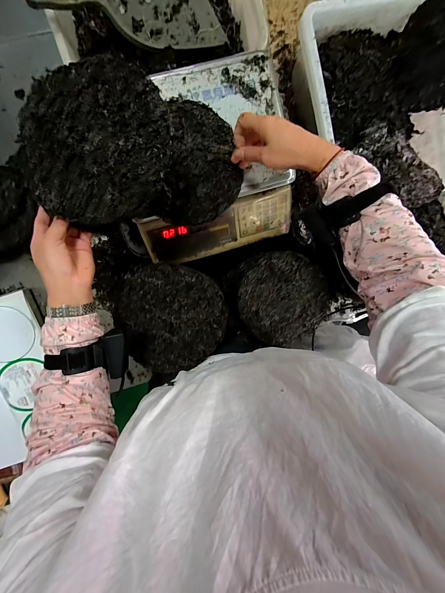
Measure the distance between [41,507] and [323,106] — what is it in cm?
67.3

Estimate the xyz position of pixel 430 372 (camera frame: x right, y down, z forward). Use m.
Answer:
(0.188, 0.068, 0.221)

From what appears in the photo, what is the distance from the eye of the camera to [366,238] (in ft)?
1.05

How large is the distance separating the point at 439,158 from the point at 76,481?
2.675 ft

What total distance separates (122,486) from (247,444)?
117 mm

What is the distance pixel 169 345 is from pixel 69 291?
0.19 meters

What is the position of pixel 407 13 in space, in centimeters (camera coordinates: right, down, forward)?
(36.1, -55.3, 47.8)

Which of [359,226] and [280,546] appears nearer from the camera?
[280,546]

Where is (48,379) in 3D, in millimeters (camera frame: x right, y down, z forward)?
(-229, 109, 322)

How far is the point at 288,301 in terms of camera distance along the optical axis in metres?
0.55

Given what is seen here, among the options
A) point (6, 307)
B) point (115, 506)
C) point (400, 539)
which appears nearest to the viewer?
point (400, 539)

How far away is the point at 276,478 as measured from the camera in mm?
190

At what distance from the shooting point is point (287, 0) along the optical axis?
1.710ft

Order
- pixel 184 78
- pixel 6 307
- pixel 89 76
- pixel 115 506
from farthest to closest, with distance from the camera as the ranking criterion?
pixel 6 307
pixel 184 78
pixel 89 76
pixel 115 506

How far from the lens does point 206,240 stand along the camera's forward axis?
541mm

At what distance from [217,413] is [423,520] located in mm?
174

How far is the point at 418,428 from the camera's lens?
179mm

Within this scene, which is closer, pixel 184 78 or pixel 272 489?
pixel 272 489

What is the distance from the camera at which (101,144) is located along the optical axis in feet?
1.03

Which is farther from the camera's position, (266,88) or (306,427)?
(266,88)

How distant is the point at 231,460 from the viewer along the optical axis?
0.21 m

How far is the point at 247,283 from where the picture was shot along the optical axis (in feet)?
1.75
